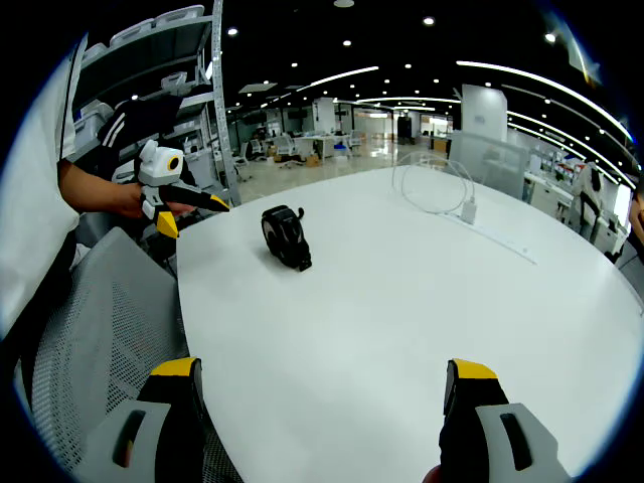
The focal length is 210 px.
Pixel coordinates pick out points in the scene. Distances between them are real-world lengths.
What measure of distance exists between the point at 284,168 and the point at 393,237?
4449 mm

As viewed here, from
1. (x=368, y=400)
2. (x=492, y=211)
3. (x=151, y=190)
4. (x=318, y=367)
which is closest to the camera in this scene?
(x=368, y=400)

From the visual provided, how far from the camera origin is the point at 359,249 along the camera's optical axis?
0.367 m

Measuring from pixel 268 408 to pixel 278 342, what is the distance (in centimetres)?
7.9

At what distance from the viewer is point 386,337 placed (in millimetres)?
219

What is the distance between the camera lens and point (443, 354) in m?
0.189

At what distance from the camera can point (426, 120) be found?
15.244 feet

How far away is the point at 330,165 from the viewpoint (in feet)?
13.955

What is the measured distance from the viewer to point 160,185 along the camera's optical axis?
0.273m

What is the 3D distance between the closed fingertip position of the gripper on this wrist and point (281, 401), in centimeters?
9.6

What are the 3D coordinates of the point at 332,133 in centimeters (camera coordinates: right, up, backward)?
(18.5, 317.6, -487.5)

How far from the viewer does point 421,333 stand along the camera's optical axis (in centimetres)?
21.6

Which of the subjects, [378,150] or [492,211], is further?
[378,150]

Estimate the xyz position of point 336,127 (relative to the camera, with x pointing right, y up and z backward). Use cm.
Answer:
(29.9, 344.0, -495.7)

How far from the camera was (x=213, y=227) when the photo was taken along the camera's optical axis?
50.2 centimetres

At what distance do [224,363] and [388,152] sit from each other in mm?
5504

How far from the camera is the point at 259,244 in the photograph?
40.7 cm

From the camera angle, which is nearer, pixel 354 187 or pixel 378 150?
pixel 354 187

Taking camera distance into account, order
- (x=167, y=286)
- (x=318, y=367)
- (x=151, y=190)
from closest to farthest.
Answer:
1. (x=318, y=367)
2. (x=151, y=190)
3. (x=167, y=286)

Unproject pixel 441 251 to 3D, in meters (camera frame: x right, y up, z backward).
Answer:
(0.209, 0.009, -0.345)

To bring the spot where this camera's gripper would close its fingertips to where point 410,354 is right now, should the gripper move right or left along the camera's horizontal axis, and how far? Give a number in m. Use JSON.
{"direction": "right", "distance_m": 0.086}

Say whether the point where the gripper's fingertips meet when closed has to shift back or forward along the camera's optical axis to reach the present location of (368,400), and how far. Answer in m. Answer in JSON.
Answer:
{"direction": "forward", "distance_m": 0.035}

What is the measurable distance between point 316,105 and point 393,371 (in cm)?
610.6

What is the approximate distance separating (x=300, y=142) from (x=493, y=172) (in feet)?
15.163

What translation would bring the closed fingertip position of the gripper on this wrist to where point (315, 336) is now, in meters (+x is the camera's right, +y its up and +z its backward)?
(-0.015, -0.029, -0.102)

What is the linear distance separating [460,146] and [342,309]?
1218mm
